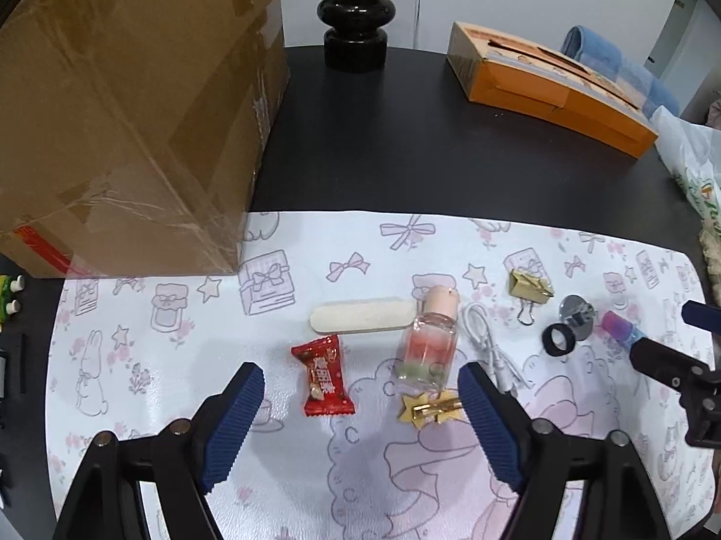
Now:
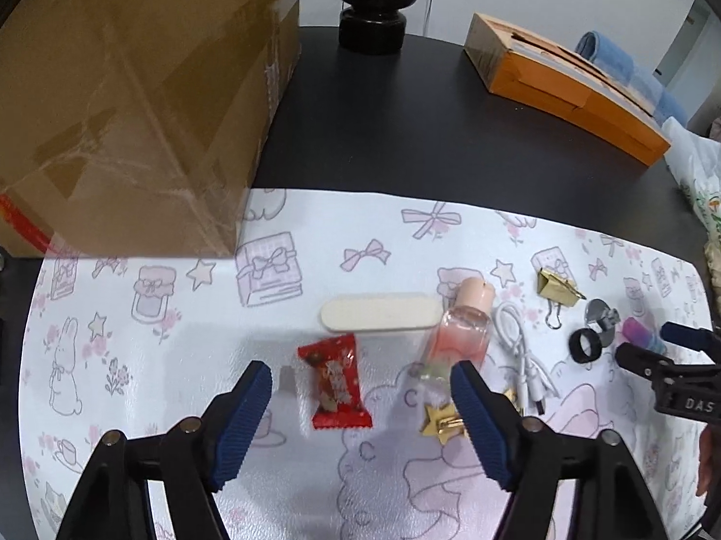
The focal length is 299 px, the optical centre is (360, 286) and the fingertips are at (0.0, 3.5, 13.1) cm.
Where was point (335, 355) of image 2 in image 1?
[321, 352]
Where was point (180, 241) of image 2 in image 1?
[190, 263]
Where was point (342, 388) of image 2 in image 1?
[327, 380]
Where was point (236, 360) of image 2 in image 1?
[241, 359]
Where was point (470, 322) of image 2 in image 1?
[438, 324]
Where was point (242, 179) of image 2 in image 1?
[239, 206]
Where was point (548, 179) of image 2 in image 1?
[526, 182]
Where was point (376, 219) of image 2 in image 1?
[357, 234]
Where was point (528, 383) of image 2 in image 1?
[497, 375]
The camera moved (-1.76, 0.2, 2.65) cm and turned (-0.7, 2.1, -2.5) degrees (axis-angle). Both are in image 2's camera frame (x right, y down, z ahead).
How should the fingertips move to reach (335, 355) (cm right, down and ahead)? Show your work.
In image 1: (321, 352)
Lens distortion: small
Without the rotation = (321, 352) rotated by (0.7, -2.1, 2.5) degrees = (307, 347)
Parallax in x = 307 - 335 = -28 px
Pixels from centre = 307 - 360 = -53 px
Depth = (focal length · move right - pixels from centre · move ahead) / parallax = (299 · (-1.76) - (-53) · 2.65) / (-28) = (-526.24 - (-140.45)) / (-28) = -385.79 / (-28) = 13.8 cm
Right of the camera = (x - centre x) · depth / focal length = (335 - 360) · 13.8 / 299 = -1.2 cm
Down from the camera = (y - centre y) · depth / focal length = (355 - 286) · 13.8 / 299 = 3.2 cm
From the fingertips = (right, down, depth) - fingertips = (-1.2, 3.2, 13.8) - (0.0, 3.5, 13.1) = (-1.2, -0.3, 0.7) cm
Between the fingers? maybe
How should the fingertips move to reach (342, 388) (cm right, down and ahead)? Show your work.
In image 1: (327, 380)
Lens distortion: small
Without the rotation = (327, 380) rotated by (0.7, -2.1, 2.5) degrees = (312, 375)
Parallax in x = 312 - 342 = -30 px
Pixels from centre = 312 - 360 = -48 px
Depth = (focal length · move right - pixels from centre · move ahead) / parallax = (299 · (-1.76) - (-48) · 2.65) / (-30) = (-526.24 - (-127.2)) / (-30) = -399.04 / (-30) = 13.3 cm
Right of the camera ≈ -0.9 cm
Down from the camera ≈ 4.8 cm
From the fingertips = (right, down, depth) - fingertips = (-0.9, 4.8, 13.3) - (0.0, 3.5, 13.1) = (-0.9, 1.3, 0.2) cm
Between the fingers? maybe
